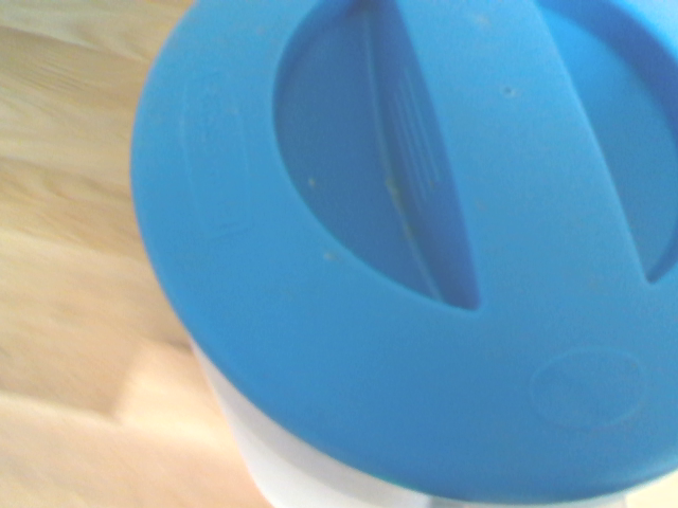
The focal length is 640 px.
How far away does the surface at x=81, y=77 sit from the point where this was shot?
~0.457 m
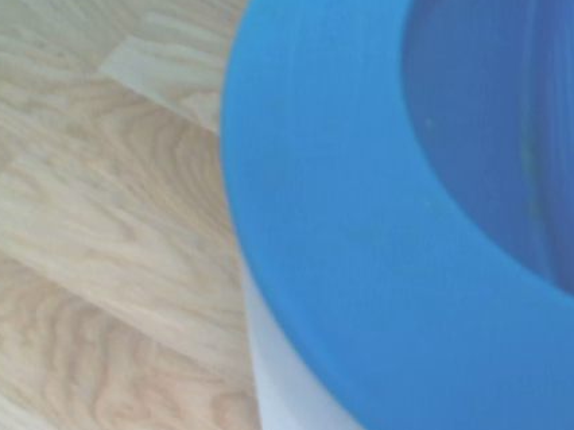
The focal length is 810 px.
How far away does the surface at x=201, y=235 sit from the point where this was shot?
~0.369 m
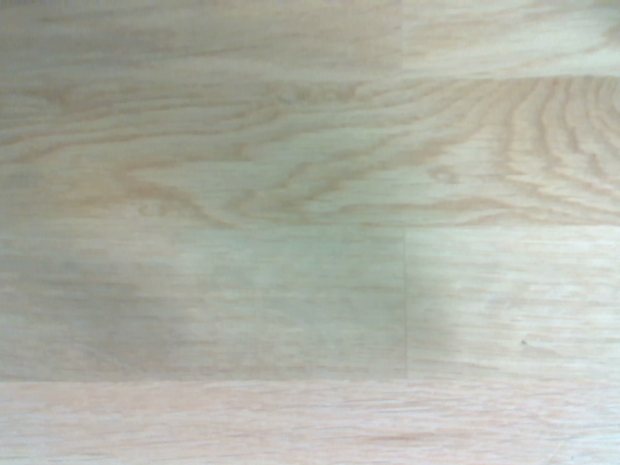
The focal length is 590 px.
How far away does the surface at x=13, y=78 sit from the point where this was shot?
~0.195 m
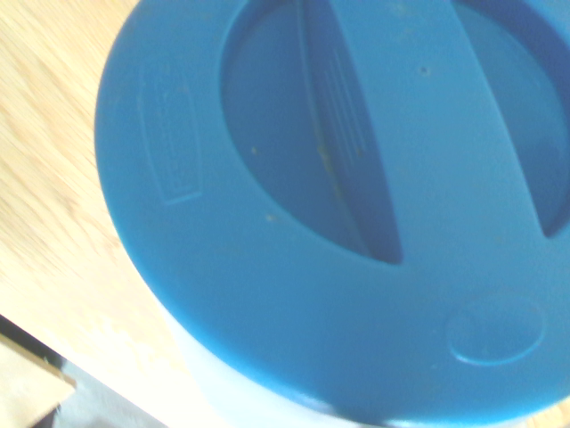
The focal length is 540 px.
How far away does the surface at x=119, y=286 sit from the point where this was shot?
~0.398 m
